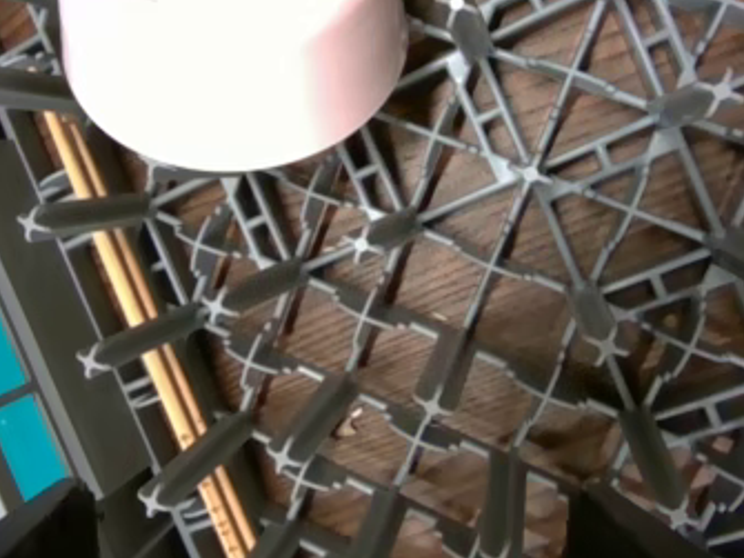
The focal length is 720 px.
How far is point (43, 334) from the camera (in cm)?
30.2
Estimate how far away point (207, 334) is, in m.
0.331
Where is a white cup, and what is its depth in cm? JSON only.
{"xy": [234, 14], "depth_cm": 19.2}
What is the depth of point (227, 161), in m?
0.223
